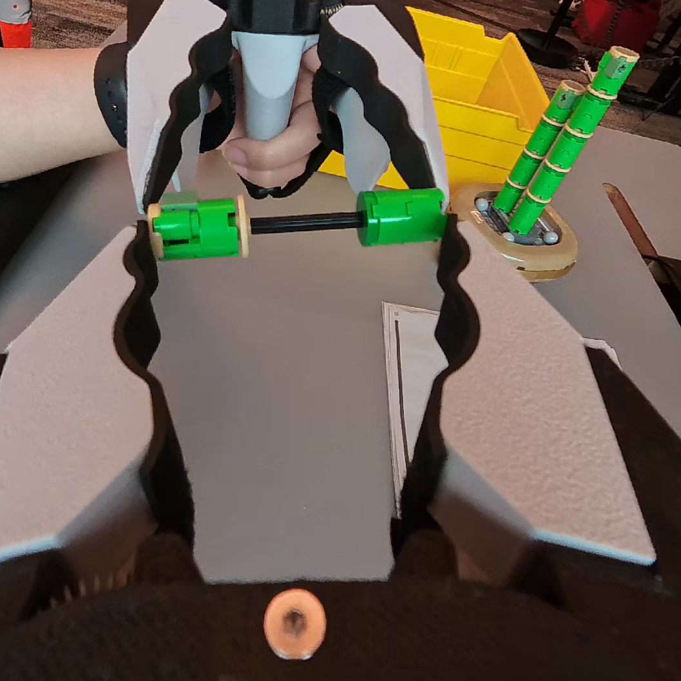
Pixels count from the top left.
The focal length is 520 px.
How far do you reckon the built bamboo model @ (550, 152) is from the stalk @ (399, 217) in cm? 27.3
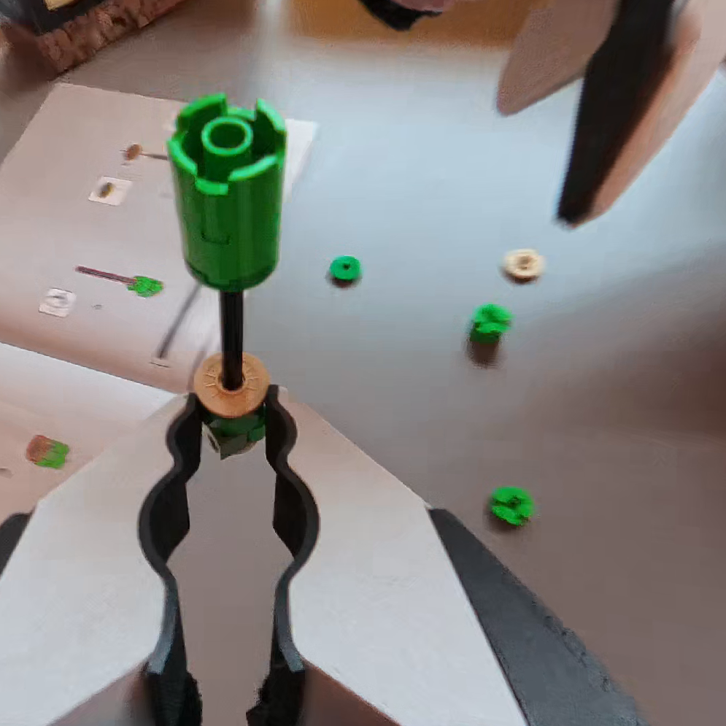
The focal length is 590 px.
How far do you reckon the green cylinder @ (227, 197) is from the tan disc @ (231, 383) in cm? 5.8
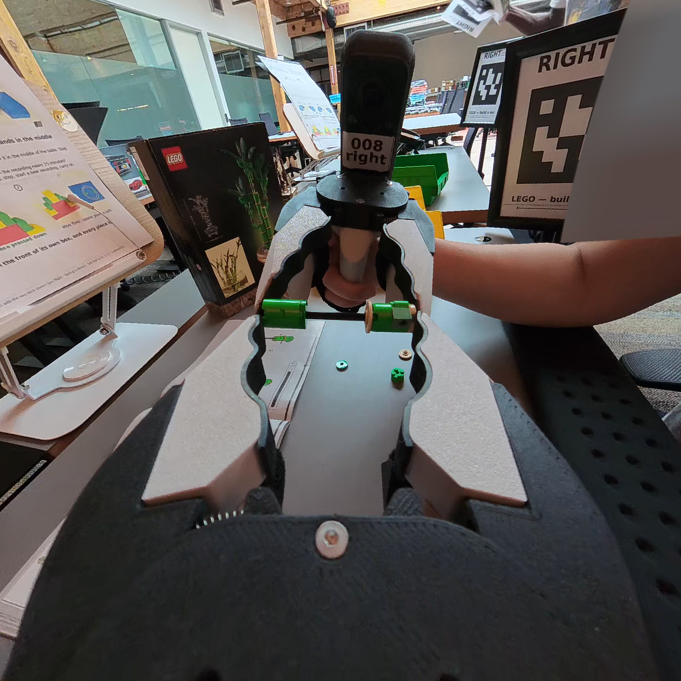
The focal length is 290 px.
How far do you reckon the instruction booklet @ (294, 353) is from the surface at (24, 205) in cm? 33.9
